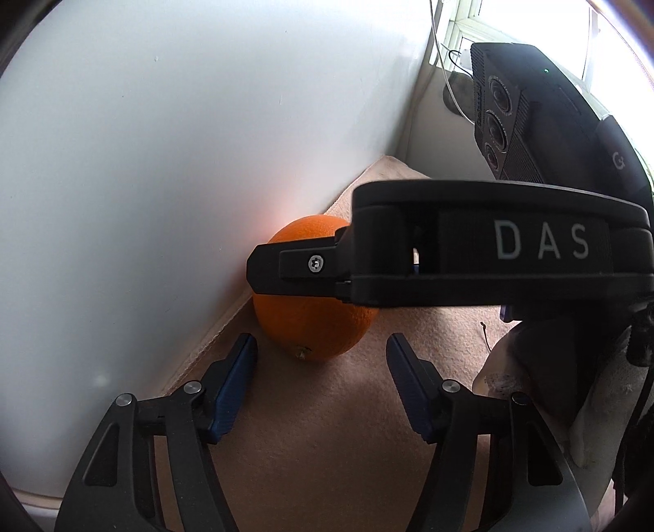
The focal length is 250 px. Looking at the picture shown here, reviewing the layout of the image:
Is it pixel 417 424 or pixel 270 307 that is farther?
pixel 270 307

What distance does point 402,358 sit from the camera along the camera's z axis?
0.097 metres

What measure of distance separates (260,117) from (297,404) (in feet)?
0.414

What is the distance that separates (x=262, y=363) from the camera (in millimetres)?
121

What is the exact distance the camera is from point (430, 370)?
0.087m

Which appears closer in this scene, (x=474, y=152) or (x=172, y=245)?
(x=172, y=245)

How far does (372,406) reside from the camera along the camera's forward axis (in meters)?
0.113

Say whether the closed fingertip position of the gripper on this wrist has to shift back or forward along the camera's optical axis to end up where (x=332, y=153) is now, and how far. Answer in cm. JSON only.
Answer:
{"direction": "forward", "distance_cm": 3.4}

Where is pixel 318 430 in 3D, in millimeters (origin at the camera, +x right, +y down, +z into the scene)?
(-2, 75, 102)

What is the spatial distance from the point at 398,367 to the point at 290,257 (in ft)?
0.215

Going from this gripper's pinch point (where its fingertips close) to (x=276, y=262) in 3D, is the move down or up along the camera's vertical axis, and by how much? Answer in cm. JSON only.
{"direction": "up", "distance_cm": 3.9}

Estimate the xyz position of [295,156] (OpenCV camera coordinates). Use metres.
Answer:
(-0.014, -0.060, 0.120)

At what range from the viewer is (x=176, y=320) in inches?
3.51

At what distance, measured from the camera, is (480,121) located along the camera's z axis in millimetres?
87

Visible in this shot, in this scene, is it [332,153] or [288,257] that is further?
[332,153]

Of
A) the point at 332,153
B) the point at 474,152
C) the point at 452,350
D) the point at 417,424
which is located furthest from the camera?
the point at 474,152

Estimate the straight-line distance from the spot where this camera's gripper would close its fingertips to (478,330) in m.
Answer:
0.118

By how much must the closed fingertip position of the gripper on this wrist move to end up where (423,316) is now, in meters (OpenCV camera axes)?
(0.069, -0.005, 0.028)

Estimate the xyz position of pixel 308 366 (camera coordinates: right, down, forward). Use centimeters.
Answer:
(-0.7, 4.9, 12.5)

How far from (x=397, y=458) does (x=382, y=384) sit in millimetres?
42

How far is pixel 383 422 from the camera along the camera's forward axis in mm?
108

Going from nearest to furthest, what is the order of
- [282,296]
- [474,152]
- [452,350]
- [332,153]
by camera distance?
[282,296] → [452,350] → [332,153] → [474,152]

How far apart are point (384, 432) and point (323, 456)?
33 mm

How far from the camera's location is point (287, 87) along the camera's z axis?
0.267ft

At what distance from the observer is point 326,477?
3.38 inches

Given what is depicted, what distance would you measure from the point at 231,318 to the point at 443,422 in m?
0.114

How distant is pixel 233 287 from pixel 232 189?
0.054 m
